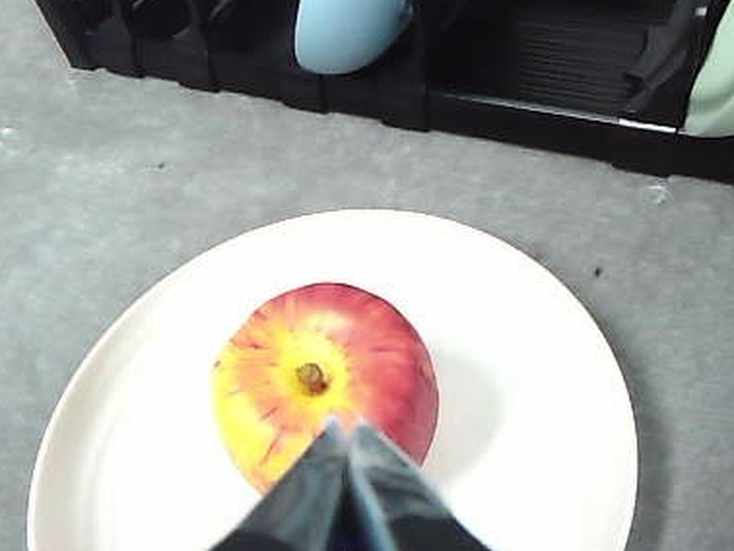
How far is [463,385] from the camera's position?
0.321 meters

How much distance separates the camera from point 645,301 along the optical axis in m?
0.330

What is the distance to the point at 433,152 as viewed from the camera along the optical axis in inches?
15.76

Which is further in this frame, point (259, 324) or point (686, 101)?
point (686, 101)

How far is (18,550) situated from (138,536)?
5.0 centimetres

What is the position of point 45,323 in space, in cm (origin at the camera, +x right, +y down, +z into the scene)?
(-14.1, 2.1, 38.1)

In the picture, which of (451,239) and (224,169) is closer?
(451,239)

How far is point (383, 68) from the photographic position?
15.86 inches

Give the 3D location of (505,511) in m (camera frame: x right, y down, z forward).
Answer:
(0.045, 0.077, 0.286)

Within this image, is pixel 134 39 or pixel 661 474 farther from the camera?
pixel 134 39

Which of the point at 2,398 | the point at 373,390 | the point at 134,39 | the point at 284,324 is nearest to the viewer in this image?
the point at 373,390

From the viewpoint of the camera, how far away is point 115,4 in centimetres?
45.5

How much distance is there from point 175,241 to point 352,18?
0.432 ft

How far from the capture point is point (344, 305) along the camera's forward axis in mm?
269

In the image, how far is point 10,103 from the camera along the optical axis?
0.489 metres

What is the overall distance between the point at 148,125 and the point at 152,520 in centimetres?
22.5

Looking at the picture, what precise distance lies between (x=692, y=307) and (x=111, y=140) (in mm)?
292

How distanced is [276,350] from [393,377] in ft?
0.127

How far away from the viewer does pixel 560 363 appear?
30.1cm

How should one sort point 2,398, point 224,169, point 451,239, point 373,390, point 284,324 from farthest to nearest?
point 224,169 > point 2,398 > point 451,239 > point 284,324 > point 373,390

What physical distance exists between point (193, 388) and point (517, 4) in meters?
0.256

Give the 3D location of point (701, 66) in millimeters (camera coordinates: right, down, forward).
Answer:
(144, -90, 383)

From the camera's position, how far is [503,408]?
31.0 cm
